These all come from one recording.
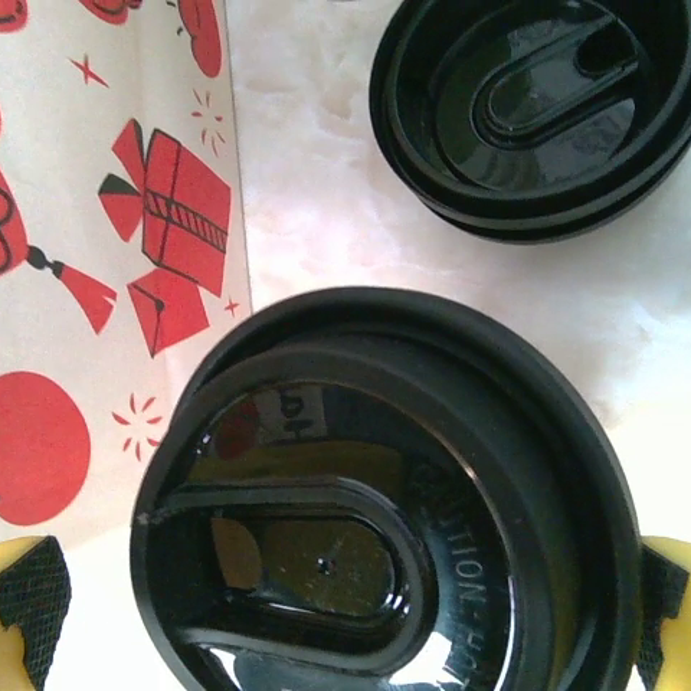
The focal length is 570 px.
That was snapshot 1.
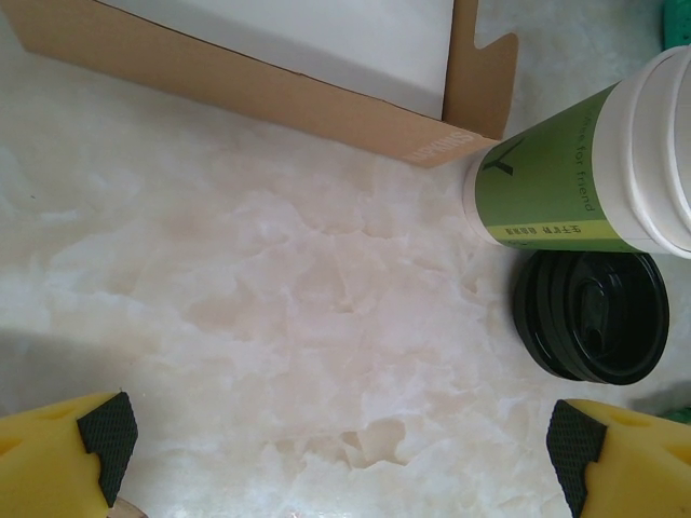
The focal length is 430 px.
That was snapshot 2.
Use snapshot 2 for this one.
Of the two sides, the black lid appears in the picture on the right.
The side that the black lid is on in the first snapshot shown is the right.
